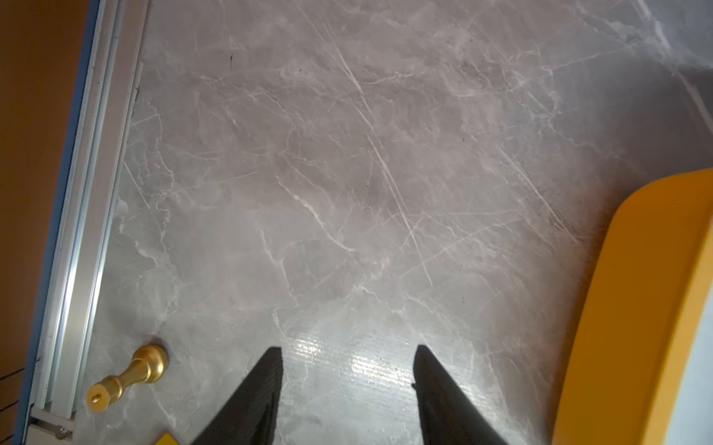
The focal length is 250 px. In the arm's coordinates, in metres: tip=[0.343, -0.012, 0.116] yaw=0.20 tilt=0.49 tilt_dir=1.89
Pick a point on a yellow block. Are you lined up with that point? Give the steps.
Yellow block: at (625, 390)
Going straight down, the gripper lands at: (357, 289)
Gap right in the image: about 0.143 m
Gap up in the image: about -0.035 m
Image right, in the arm's axes = (cos(yaw), sin(yaw)) = (cos(0.20), sin(0.20)) = (0.980, 0.199)
Image up, in the arm's axes = (-sin(yaw), cos(yaw)) = (-0.199, 0.980)
Move = gap right * image right + gap up * image up = 0.143 * (0.980, 0.199) + (-0.035) * (-0.199, 0.980) = (0.147, -0.006) m
Target = tip + move = (0.343, -0.012) + (0.147, -0.006) = (0.490, -0.018) m
Length of the move = sqrt(0.147^2 + (-0.006)^2) = 0.147 m
Lined up (within 0.02 m)? 0.147 >= 0.02, so no
